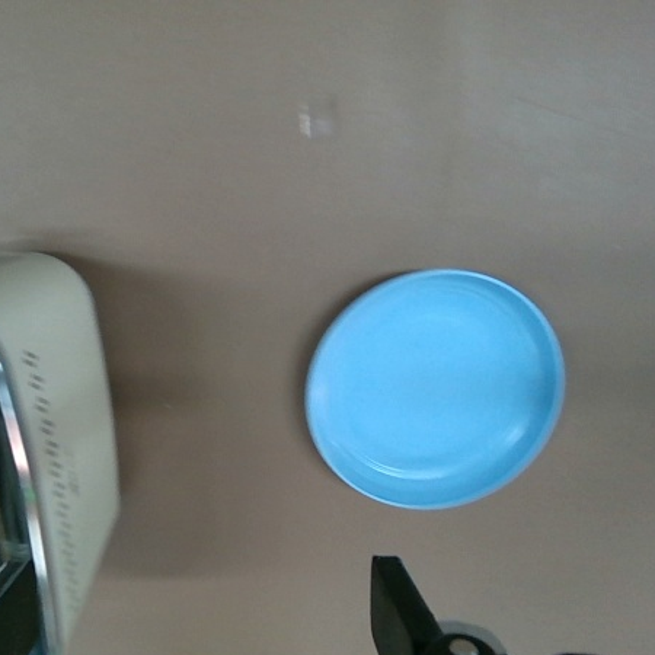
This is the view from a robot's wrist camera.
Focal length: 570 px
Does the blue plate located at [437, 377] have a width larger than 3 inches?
yes
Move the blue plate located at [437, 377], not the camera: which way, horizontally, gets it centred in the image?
left
